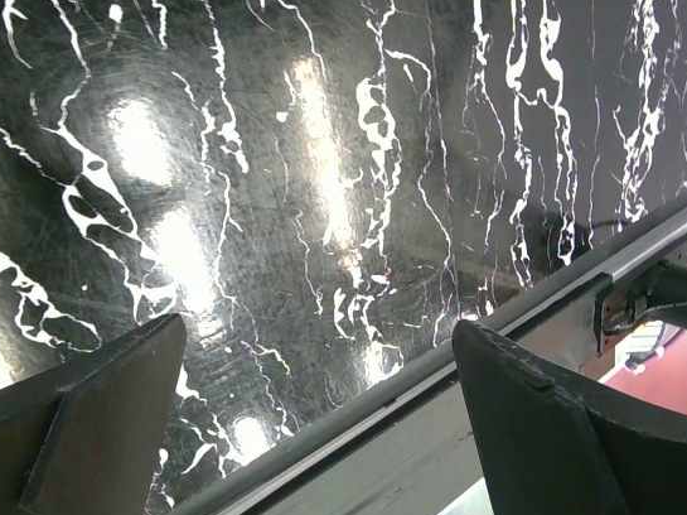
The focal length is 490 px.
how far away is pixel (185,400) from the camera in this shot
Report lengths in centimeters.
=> 27.0 centimeters.
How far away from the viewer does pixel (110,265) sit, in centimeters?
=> 23.0 centimeters.
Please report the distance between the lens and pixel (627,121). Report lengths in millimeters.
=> 454 millimeters.
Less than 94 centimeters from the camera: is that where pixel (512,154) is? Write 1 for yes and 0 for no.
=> 1
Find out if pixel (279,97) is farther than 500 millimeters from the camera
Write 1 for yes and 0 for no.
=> 0
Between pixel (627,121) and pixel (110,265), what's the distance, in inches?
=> 17.7 inches.
